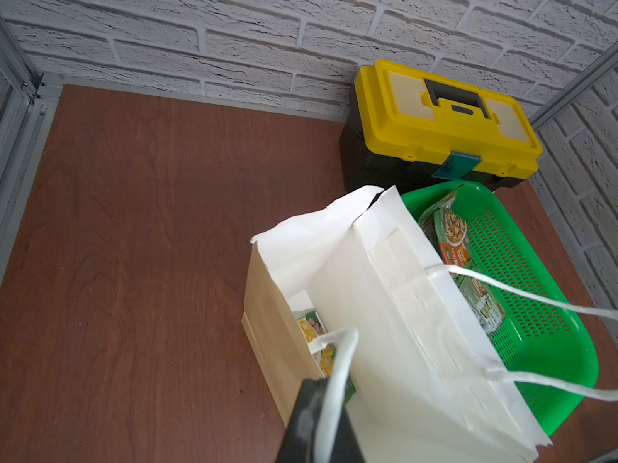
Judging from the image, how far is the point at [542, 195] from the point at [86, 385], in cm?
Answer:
105.6 cm
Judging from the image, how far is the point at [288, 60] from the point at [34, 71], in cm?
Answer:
45.5 cm
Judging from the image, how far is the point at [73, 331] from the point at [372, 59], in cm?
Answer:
66.2 cm
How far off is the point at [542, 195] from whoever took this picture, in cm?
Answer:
71.7 cm
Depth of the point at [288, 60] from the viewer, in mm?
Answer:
537 mm
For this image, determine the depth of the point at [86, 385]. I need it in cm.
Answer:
31.9 cm
